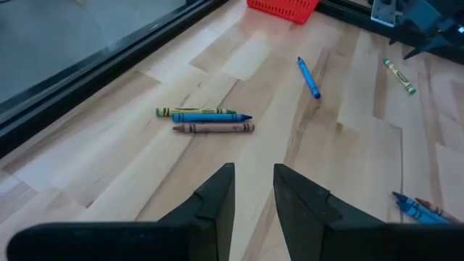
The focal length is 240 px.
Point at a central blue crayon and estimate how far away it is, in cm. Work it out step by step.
Location: (179, 118)
Endpoints: (172, 118), (251, 118)
Apparent size = 251 - 172 = 79 px
Actual size ≈ 9.2 cm
Depth = focal length * actual size / apparent size = 240 * 9.2 / 79 = 27.9 cm
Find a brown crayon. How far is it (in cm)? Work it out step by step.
Location: (237, 127)
Endpoints: (172, 128), (254, 127)
Apparent size = sqrt((254 - 172)^2 + (128 - 127)^2) = 82 px
Actual size ≈ 9.1 cm
Depth = focal length * actual size / apparent size = 240 * 9.1 / 82 = 26.6 cm
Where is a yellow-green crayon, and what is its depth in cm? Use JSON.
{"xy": [404, 82], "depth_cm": 39.5}
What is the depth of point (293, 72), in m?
0.363
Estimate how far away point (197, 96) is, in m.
0.297
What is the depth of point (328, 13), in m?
0.516
